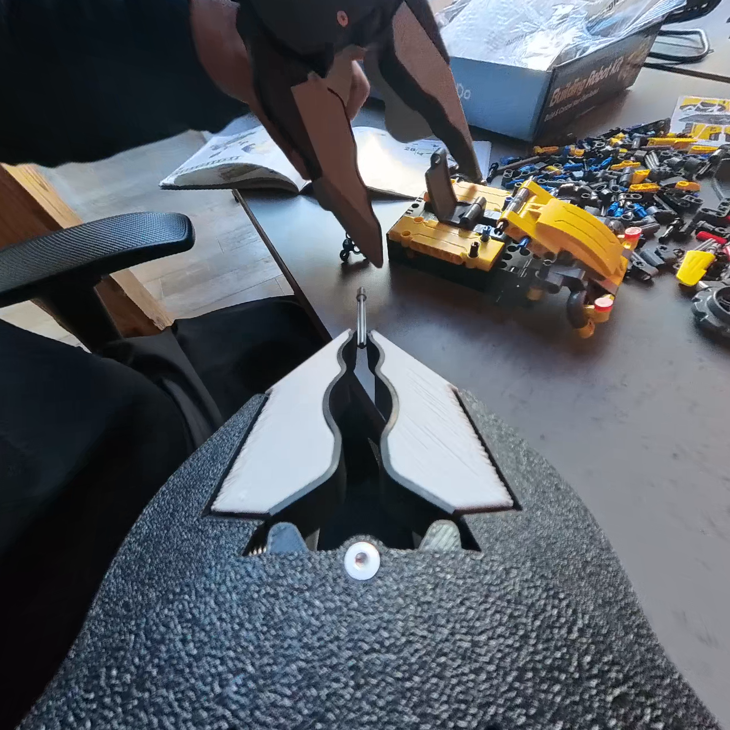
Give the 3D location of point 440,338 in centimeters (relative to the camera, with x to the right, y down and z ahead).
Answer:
(4.8, -1.7, 19.5)

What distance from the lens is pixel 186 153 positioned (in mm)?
2286

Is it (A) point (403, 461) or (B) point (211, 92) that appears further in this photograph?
(B) point (211, 92)

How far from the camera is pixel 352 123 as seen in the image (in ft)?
1.360

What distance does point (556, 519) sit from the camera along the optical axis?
0.062 metres

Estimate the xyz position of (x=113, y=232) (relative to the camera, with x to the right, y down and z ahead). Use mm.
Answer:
(-284, -149, 346)

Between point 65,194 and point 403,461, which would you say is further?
point 65,194

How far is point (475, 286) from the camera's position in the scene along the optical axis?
214 millimetres

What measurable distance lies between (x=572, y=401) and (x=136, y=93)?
340 millimetres

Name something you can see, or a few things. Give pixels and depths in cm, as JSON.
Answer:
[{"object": "blue box", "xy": [553, 79], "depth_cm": 27.4}, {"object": "sticker sheet", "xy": [703, 118], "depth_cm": 32.6}, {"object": "thin grey axle pin", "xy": [360, 312], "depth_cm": 15.9}, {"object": "open booklet", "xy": [245, 162], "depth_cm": 31.0}, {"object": "chair armrest", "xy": [90, 245], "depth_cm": 33.5}]

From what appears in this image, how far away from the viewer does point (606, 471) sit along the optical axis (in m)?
0.142

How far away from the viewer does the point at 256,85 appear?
15.3cm

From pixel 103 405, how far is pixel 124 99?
212 millimetres

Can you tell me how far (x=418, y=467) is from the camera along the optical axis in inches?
2.85

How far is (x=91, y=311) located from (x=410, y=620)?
19.91 inches

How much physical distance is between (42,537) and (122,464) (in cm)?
5.1

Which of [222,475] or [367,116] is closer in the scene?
[222,475]

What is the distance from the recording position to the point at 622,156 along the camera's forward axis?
28.4 centimetres
